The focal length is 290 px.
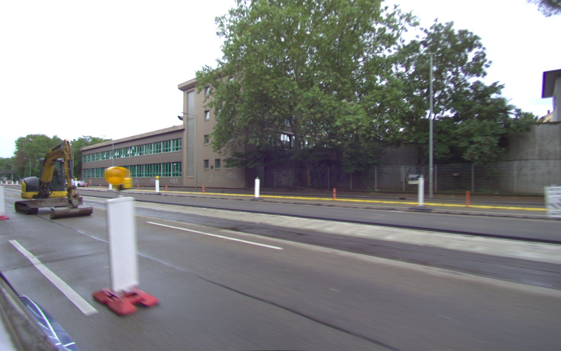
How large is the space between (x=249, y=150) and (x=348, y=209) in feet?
91.7

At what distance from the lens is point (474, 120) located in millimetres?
21979

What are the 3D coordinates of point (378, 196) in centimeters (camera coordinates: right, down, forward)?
(846, 175, 2408)

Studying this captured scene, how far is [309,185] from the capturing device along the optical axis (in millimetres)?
31741

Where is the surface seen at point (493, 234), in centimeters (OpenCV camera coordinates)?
(519, 139, 697)

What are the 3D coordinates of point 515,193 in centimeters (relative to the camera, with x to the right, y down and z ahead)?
(1755, 136, 2137)

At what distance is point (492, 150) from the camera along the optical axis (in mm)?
20456

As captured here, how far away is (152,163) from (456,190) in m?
49.7

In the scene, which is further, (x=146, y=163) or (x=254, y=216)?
(x=146, y=163)

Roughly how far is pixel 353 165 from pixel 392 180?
19.4 feet

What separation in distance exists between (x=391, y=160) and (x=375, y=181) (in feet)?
14.1

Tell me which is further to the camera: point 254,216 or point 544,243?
point 254,216

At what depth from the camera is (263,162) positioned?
38512mm

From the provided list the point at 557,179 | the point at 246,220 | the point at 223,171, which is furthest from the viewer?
the point at 223,171

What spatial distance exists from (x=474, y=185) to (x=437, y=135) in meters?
5.55

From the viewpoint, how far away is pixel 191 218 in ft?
37.0

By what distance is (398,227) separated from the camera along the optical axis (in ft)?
26.9

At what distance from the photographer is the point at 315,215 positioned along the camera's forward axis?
10564 mm

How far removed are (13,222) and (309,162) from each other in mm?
25771

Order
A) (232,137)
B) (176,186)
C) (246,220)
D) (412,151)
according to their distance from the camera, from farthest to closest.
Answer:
1. (176,186)
2. (232,137)
3. (412,151)
4. (246,220)

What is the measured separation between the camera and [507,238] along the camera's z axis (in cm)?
669

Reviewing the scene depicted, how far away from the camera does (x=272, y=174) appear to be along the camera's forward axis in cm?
3904
